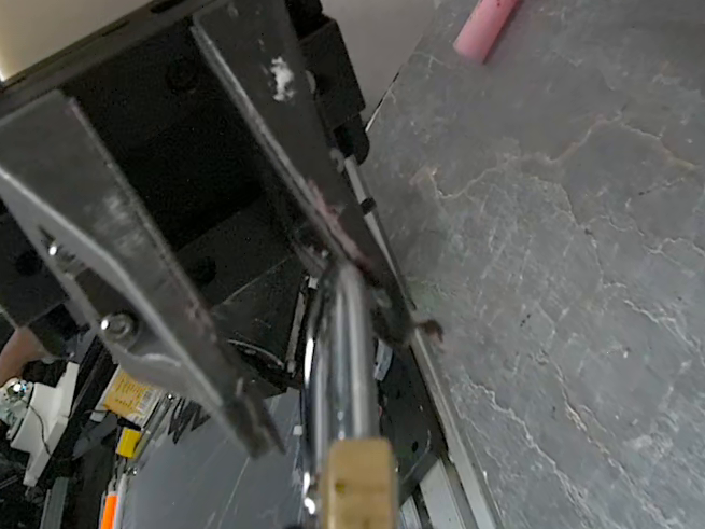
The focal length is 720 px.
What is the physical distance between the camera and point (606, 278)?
1.194ft

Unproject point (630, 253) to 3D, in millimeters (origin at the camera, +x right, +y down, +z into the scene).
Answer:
(135, -7, 354)

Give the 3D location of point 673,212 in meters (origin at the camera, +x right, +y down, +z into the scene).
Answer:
(0.151, -0.024, 0.339)

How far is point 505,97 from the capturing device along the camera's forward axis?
0.492 m

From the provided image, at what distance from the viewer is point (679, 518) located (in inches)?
11.63

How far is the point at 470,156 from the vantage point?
506 millimetres

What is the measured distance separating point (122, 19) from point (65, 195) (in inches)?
1.81

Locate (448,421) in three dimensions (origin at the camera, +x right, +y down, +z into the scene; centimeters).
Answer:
(5.5, 8.2, 43.7)

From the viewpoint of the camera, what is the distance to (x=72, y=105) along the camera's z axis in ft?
0.476

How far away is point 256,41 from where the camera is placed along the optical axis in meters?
0.150

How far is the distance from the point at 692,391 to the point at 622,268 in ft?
0.227

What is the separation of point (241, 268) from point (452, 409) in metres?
0.276

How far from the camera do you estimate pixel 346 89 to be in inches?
7.84

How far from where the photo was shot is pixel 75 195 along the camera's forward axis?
0.438 feet

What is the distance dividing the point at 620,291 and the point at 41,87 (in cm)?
28.5

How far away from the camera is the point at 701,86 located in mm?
345

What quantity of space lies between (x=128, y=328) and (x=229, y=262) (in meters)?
0.034
